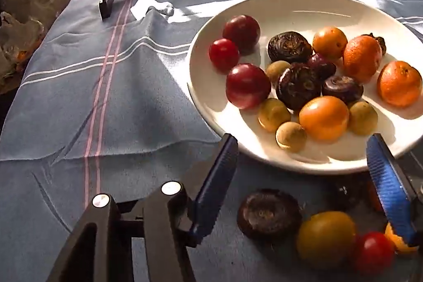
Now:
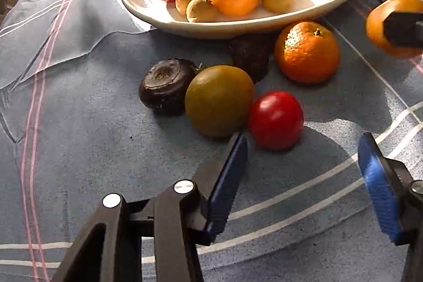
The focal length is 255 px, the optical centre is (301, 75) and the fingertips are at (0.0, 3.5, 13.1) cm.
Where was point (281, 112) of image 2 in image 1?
[380, 253]
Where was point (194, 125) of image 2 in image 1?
[302, 261]
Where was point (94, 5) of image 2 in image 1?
[150, 86]
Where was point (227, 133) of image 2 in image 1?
[331, 267]
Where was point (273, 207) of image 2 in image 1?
out of view
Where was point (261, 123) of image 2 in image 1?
[364, 260]
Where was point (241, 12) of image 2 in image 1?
[332, 138]
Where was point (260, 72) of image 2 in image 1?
[354, 204]
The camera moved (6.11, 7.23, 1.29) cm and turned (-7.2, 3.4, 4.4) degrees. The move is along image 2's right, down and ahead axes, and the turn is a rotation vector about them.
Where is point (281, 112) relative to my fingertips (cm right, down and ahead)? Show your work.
Same point in image 1: (380, 253)
Lens distortion: too large to triangulate
Estimated depth ≈ 12.6 cm
Right of the camera = (x - centre x) * depth / focal length = (281 - 301) * 12.6 / 255 = -1.0 cm
Down from the camera = (y - centre y) * depth / focal length = (112 - 75) * 12.6 / 255 = 1.8 cm
Offset = (right, down, depth) - fingertips = (-1.0, 1.8, 12.6) - (0.0, 3.5, 13.1) = (-1.0, -1.7, -0.5) cm
If I closed now, would that point be between the fingertips? maybe
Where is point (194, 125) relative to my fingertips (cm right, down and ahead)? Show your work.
Same point in image 1: (302, 261)
Lens distortion: too large to triangulate
Estimated depth ≈ 12.9 cm
Right of the camera ≈ -5.9 cm
Down from the camera ≈ 2.8 cm
Offset = (right, down, depth) - fingertips = (-5.9, 2.8, 12.9) - (0.0, 3.5, 13.1) = (-5.9, -0.7, -0.2) cm
If I closed now, would that point be between the fingertips? no
